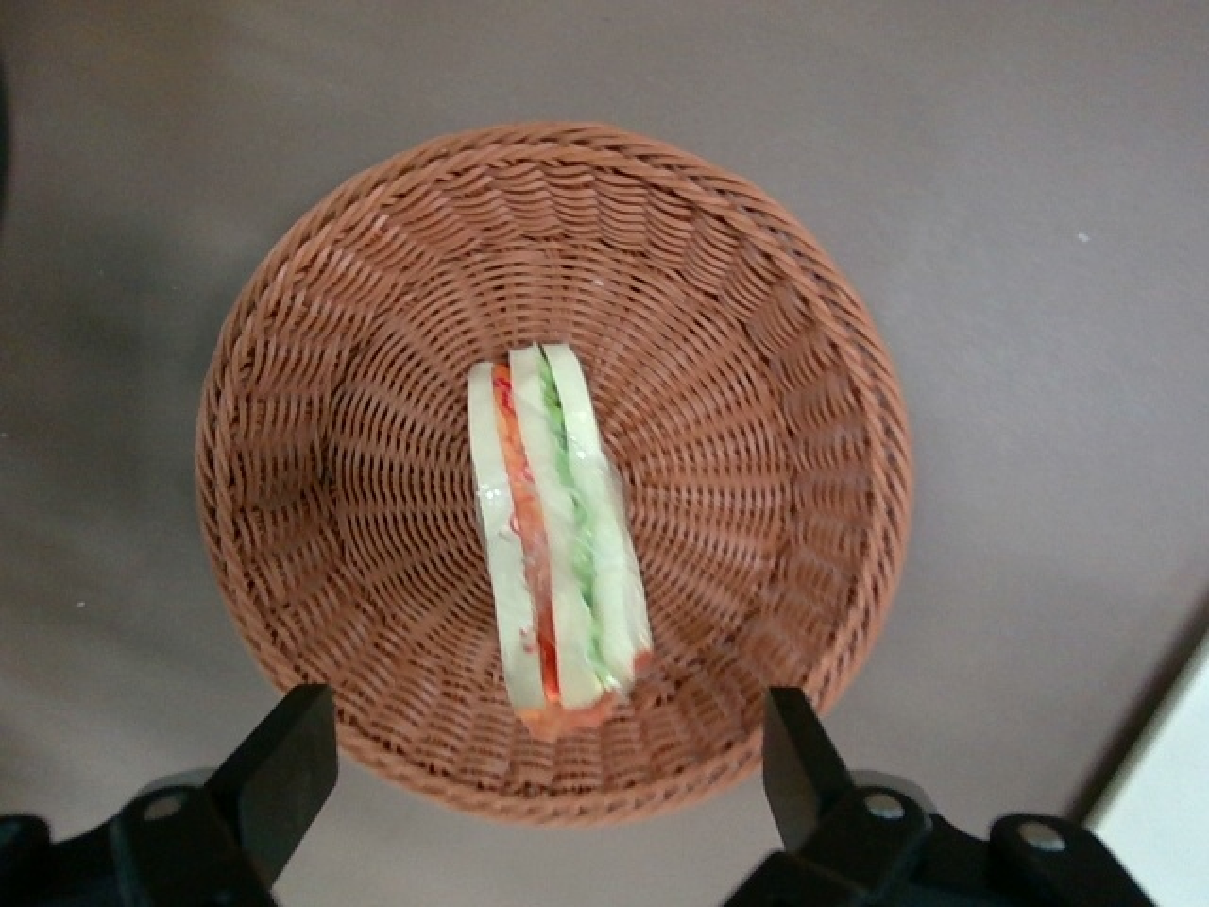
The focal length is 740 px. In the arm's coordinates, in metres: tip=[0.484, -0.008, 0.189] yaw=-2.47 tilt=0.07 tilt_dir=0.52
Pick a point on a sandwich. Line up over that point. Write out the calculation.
Sandwich: at (554, 539)
Where the gripper would land: (590, 576)
Error right in the image ~ -0.014 m
Error up in the image ~ 0.010 m
Image right, in the arm's axes = (cos(yaw), sin(yaw)) = (cos(-2.47), sin(-2.47)) = (-0.783, -0.622)
Image up, in the arm's axes = (-sin(yaw), cos(yaw)) = (0.622, -0.783)
Move = error right * image right + error up * image up = -0.014 * (-0.783, -0.622) + 0.010 * (0.622, -0.783) = (0.017, 0.001) m
Target = tip + move = (0.484, -0.008) + (0.017, 0.001) = (0.501, -0.007) m
Length of the move = sqrt(0.017**2 + 0.001**2) = 0.017 m
Lined up to begin with (within 0.02 m)? 0.017 < 0.02, so yes
